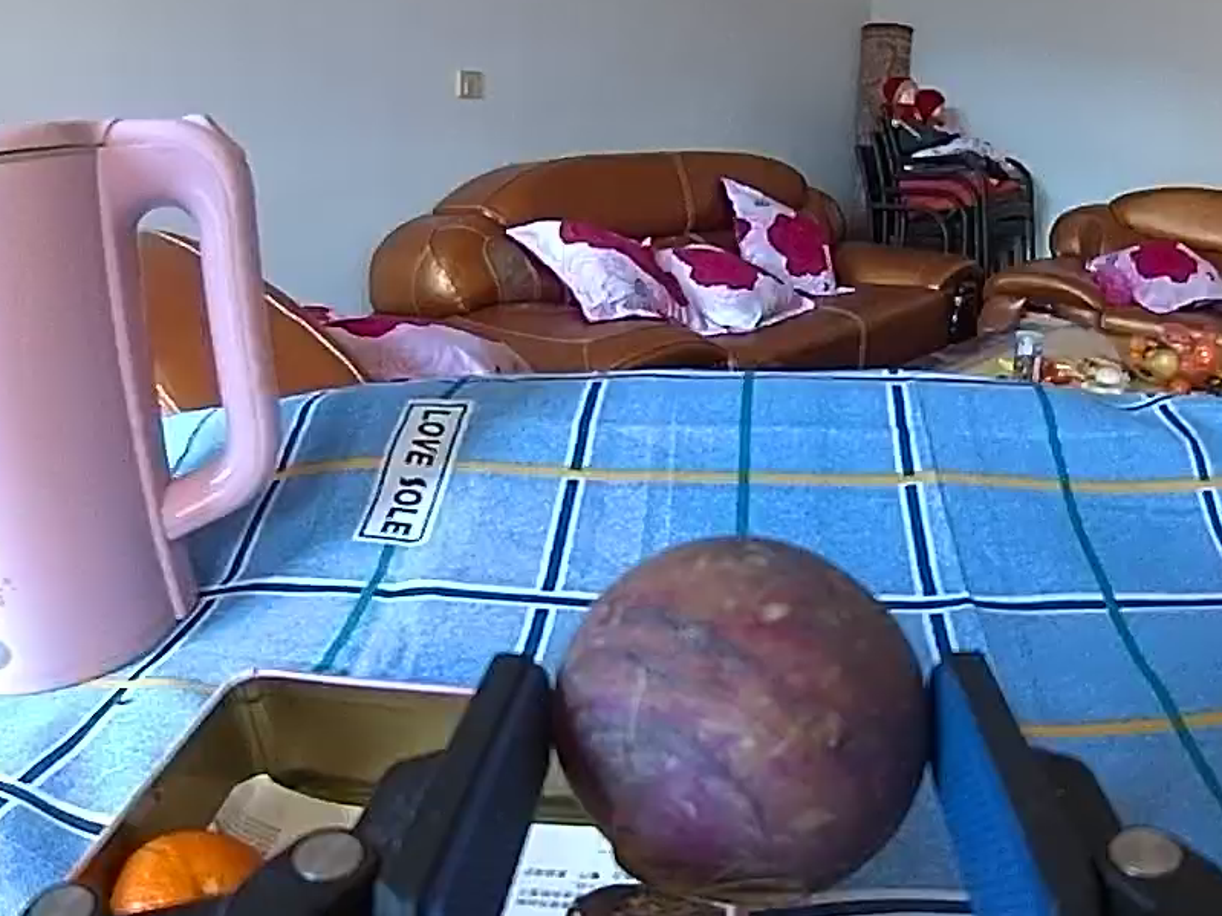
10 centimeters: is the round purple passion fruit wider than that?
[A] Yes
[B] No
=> [B] No
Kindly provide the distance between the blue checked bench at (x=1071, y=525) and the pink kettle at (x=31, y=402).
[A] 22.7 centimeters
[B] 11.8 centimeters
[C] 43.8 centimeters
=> [C] 43.8 centimeters
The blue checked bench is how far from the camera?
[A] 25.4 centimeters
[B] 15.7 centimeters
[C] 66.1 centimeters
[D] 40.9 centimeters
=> [D] 40.9 centimeters
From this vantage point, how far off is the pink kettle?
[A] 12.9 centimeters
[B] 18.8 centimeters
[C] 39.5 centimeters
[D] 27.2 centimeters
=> [D] 27.2 centimeters
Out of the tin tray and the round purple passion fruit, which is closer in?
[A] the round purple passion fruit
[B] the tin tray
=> [A] the round purple passion fruit
